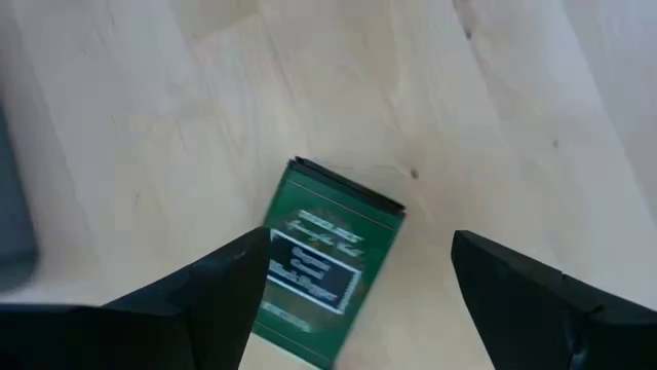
How far does the camera sit from the surface at (70,142)?
a. 1975 millimetres
b. 193 millimetres
c. 910 millimetres
d. 419 millimetres
Answer: b
What's the range from the camera to the surface at (395,345)?
a. 586 millimetres
b. 315 millimetres
c. 169 millimetres
Answer: c
Between the surface at (474,301) and the surface at (284,67), which is further from where the shot was taken?
a. the surface at (474,301)
b. the surface at (284,67)
Answer: b
So how far away from us is the surface at (568,99) in this picture?
a. 35 millimetres
b. 343 millimetres
c. 160 millimetres
d. 75 millimetres
Answer: c
Quick one: depth of the surface at (394,193)?
a. 348 millimetres
b. 170 millimetres
c. 83 millimetres
d. 40 millimetres
Answer: b
